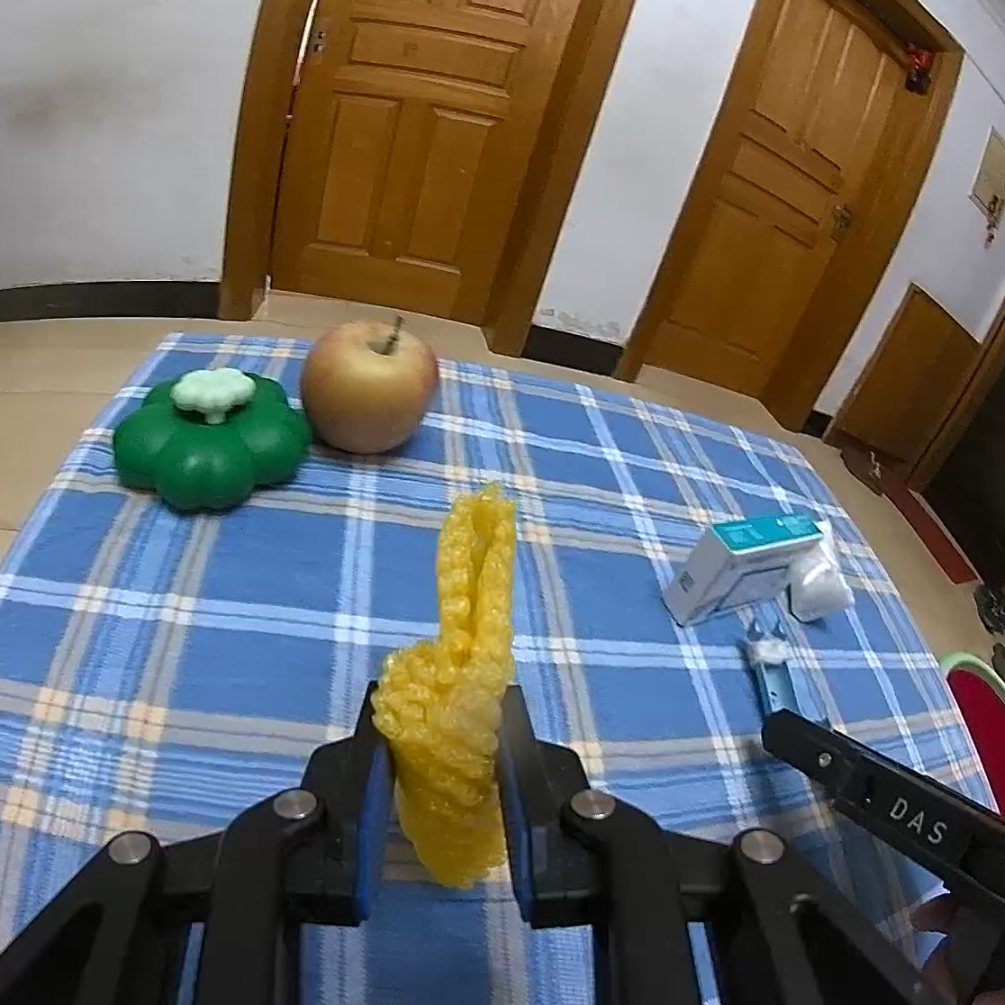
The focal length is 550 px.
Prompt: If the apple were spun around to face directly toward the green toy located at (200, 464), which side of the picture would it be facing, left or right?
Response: Left

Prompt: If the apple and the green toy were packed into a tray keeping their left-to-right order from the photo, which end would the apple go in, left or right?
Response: Right

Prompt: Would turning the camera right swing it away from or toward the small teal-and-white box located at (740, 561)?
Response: Toward

